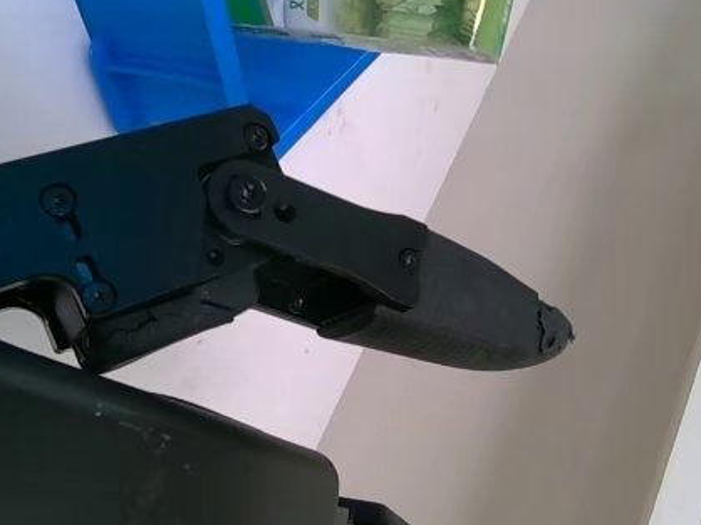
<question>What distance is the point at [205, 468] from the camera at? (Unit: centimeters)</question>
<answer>7.1cm</answer>
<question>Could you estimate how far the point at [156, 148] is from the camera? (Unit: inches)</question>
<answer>3.2in</answer>
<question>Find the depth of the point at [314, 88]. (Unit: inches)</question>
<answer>10.7in</answer>
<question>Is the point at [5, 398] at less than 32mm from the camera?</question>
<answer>No</answer>
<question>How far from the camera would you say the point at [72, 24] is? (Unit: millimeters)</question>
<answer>231mm</answer>
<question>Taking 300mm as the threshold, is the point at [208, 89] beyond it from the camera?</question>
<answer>No</answer>
